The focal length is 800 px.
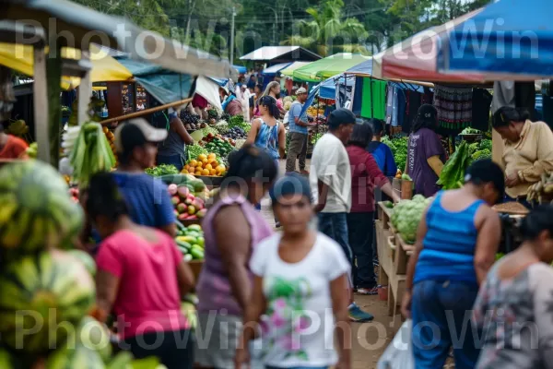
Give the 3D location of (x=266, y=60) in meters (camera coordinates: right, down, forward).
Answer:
(-0.46, -5.94, 38.22)

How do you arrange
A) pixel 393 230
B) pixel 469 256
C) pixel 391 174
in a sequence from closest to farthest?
pixel 469 256 → pixel 393 230 → pixel 391 174

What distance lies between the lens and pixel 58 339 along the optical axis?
2684 mm

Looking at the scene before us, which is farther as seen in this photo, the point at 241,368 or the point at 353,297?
the point at 353,297

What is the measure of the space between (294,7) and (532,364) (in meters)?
76.4

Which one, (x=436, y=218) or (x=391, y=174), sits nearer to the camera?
(x=436, y=218)

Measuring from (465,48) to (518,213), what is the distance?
1.49m

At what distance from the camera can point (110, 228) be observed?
3943 millimetres

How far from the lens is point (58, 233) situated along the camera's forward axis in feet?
8.91

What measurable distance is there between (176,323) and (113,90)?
739 centimetres

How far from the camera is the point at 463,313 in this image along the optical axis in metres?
4.95

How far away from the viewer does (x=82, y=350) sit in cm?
279

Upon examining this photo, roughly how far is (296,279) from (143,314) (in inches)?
31.1

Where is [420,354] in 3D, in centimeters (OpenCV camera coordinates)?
(95, 112, 525)

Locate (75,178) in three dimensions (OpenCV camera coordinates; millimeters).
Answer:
(-1425, -42, 5645)

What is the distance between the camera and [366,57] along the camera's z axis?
20391 millimetres

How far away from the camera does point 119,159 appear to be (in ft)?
15.4

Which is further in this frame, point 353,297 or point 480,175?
point 353,297

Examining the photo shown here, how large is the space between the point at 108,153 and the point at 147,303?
2.14m

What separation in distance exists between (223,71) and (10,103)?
3672mm

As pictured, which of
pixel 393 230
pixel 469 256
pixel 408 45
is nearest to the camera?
pixel 469 256

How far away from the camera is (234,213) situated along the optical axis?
4090mm

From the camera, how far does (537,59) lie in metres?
5.48
